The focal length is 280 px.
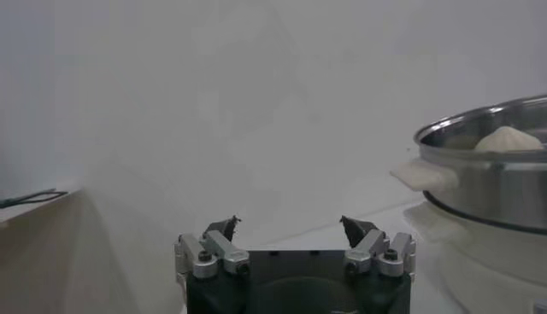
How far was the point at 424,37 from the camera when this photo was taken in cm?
61.6

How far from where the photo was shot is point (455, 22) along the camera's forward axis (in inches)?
24.19

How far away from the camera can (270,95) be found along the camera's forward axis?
2.025ft

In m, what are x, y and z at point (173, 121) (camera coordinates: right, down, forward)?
(-0.222, -0.080, 0.613)

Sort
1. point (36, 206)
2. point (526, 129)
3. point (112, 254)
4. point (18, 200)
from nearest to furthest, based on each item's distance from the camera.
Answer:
1. point (526, 129)
2. point (36, 206)
3. point (18, 200)
4. point (112, 254)

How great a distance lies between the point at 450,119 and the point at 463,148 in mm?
45

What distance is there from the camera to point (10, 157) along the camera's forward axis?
60.7cm

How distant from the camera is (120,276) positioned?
0.687m

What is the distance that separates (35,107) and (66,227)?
277 millimetres

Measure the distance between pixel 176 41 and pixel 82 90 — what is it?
0.224m

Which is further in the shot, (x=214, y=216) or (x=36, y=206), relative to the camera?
(x=214, y=216)

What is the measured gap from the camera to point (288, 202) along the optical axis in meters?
0.671

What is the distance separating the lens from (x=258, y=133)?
0.632 m

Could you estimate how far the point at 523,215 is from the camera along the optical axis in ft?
0.806

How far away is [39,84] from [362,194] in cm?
75.0

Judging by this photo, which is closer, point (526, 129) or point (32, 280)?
point (526, 129)

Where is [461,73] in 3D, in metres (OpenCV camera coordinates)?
(0.427, -0.194, 0.639)

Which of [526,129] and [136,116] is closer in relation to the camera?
[526,129]

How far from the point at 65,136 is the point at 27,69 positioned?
147 millimetres

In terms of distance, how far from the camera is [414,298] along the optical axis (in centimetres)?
39.3

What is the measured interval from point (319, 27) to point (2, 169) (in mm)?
754

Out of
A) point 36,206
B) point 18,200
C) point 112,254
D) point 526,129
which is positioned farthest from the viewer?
point 112,254

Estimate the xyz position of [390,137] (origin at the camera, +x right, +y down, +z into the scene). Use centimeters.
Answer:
(27.0, -4.8, 65.7)
